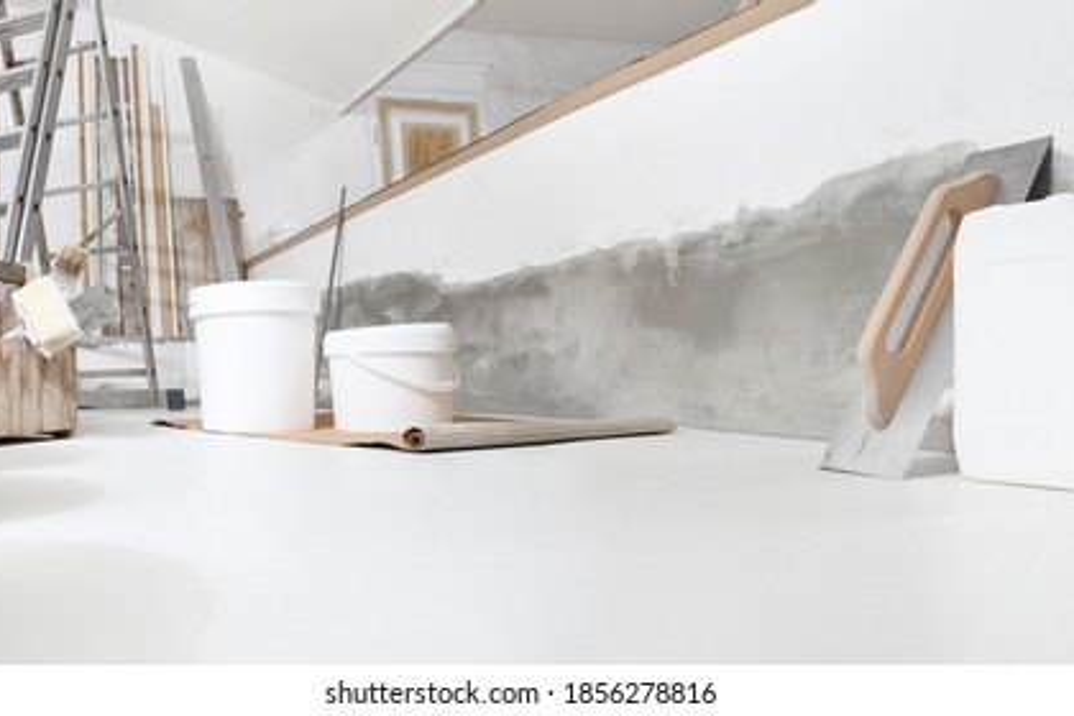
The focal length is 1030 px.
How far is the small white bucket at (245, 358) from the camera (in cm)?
230.7
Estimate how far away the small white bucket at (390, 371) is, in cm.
219.7
